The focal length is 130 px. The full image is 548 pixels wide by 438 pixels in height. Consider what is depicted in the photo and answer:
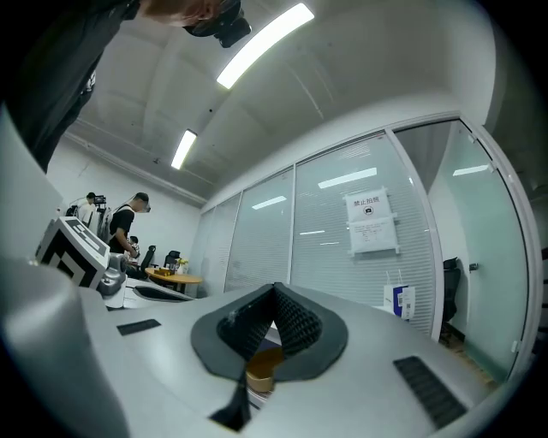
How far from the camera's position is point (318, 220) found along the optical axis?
1.064 m

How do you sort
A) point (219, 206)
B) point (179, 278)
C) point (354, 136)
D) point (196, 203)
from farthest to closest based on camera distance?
point (196, 203) → point (219, 206) → point (179, 278) → point (354, 136)

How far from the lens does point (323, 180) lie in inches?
46.11

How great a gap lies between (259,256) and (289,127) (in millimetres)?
2146

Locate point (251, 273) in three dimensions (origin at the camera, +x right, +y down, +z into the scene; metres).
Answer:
(-0.261, 0.590, 1.365)

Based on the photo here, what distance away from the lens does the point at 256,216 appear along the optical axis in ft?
5.447

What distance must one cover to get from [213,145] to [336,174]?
2816 mm

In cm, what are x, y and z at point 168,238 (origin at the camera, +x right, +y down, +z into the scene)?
(-271.9, 46.3, 275.1)

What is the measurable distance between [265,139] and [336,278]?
2629mm

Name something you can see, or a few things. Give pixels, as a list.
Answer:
- tan curve [261,364]

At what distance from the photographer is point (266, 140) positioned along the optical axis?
2325mm

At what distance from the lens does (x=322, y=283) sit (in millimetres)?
865

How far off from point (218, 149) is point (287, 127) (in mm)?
1682

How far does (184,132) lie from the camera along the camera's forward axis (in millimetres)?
2256

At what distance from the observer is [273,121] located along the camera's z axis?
2.045 metres

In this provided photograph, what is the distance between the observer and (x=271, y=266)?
122.8 cm

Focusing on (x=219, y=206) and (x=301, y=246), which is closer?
(x=301, y=246)

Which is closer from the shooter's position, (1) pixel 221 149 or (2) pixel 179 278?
(2) pixel 179 278
